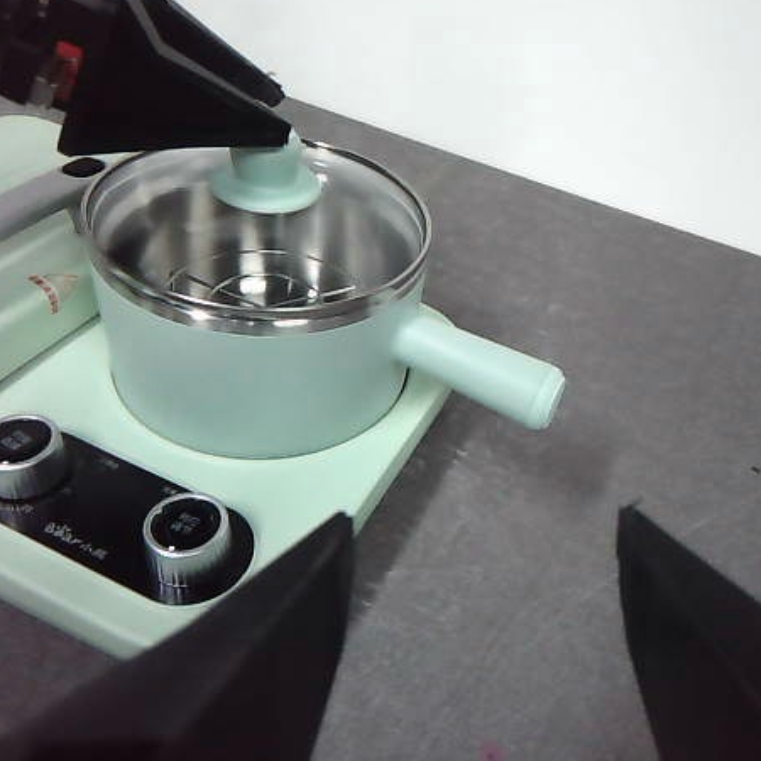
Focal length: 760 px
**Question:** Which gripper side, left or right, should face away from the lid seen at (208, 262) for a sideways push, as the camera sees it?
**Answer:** right

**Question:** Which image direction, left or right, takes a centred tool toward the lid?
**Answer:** left

